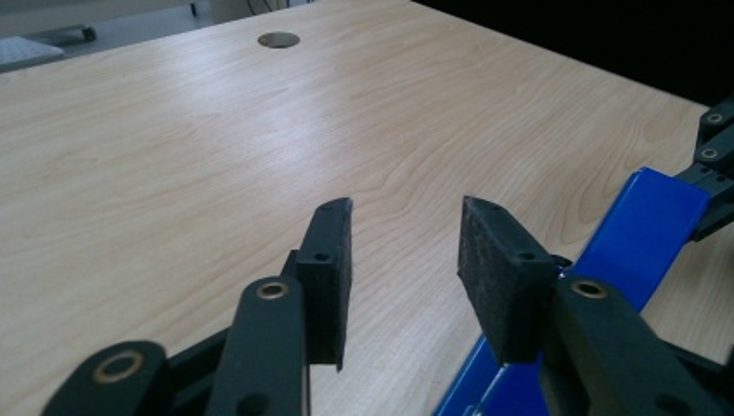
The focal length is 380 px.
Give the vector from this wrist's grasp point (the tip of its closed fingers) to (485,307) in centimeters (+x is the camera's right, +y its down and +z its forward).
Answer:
(1.8, 1.7, -2.4)

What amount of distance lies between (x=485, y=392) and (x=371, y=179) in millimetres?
175

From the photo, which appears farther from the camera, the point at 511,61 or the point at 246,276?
the point at 511,61

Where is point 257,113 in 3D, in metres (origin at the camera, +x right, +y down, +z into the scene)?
(-0.095, -0.082, 0.327)

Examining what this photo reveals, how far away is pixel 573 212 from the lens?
0.262 metres

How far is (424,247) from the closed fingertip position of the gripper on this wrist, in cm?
12.5

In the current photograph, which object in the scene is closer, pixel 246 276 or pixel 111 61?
pixel 246 276

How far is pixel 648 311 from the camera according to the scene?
20.8cm

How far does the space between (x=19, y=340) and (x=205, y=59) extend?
311 mm

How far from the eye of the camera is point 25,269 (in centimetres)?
20.5

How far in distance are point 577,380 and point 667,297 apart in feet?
0.670

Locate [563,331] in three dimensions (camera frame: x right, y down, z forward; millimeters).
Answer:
(35, 22, 66)

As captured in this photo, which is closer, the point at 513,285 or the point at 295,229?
the point at 513,285

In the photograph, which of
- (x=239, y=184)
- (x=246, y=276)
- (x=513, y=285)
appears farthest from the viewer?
(x=239, y=184)

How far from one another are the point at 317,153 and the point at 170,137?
119mm

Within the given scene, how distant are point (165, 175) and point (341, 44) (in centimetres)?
27.2

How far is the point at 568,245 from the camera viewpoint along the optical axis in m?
0.240

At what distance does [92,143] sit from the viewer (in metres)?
0.287

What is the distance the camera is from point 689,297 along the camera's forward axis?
21.6 centimetres

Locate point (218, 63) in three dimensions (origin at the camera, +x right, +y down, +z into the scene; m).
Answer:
(-0.154, -0.151, 0.392)

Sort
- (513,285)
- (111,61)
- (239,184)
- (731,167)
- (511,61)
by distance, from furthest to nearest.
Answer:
(511,61)
(111,61)
(239,184)
(731,167)
(513,285)

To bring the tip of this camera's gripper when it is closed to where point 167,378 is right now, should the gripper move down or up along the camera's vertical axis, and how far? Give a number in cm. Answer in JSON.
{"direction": "down", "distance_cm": 2.0}

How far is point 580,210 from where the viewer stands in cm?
26.3

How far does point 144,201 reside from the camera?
247 millimetres

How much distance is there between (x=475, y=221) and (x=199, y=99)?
0.319 metres

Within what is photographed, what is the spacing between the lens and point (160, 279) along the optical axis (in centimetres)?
20.5

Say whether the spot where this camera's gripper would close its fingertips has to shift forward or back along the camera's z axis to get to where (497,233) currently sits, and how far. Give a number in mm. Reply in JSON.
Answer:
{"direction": "back", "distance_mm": 28}
